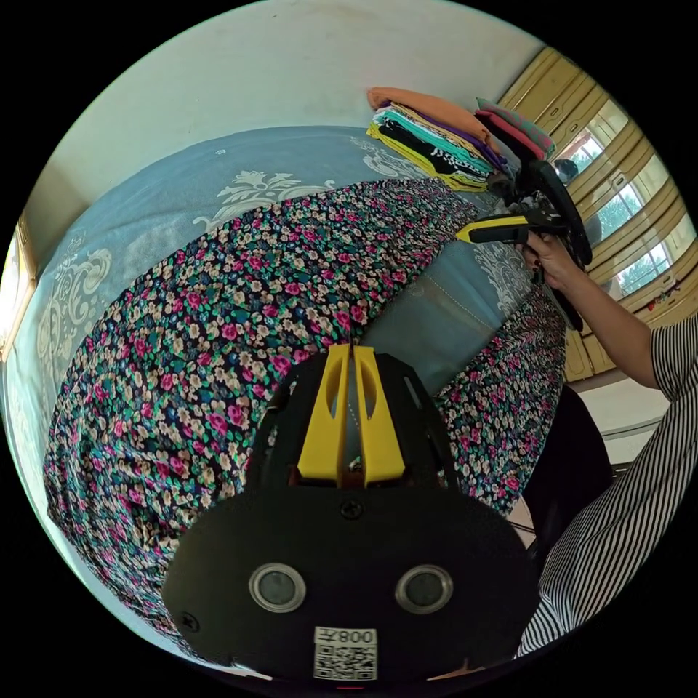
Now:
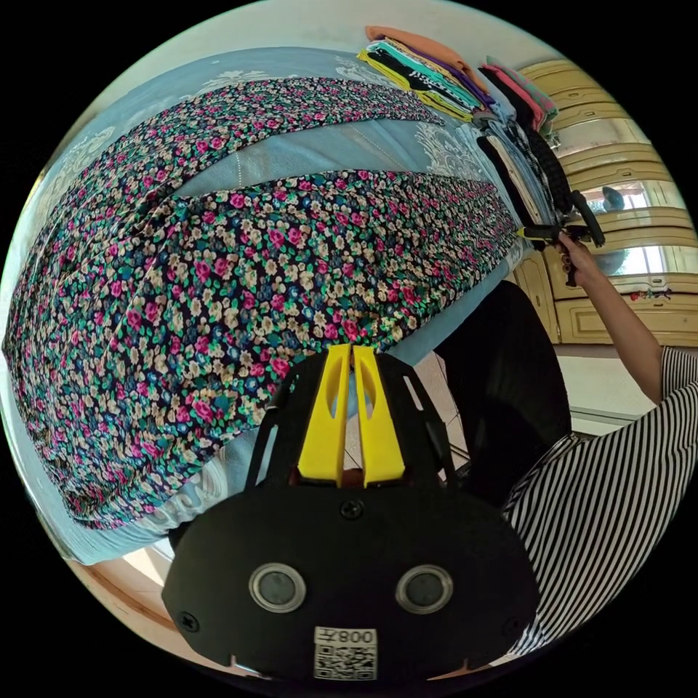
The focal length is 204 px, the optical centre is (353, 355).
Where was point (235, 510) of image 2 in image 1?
on the gripper
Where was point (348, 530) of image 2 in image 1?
on the gripper
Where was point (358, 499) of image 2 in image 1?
on the gripper
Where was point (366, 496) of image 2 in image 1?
on the gripper
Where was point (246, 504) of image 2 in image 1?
on the gripper
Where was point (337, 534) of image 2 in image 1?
on the gripper
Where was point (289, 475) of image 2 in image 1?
on the gripper
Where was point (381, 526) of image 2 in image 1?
on the gripper
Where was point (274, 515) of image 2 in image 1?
on the gripper
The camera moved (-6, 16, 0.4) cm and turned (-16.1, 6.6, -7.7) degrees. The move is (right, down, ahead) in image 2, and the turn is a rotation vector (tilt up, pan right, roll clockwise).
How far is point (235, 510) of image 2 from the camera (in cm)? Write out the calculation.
Same point in image 1: it moves with the camera, so can't triangulate
Depth: about 4.2 cm
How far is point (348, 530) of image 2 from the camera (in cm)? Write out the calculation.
Same point in image 1: it moves with the camera, so can't triangulate
Depth: about 4.2 cm
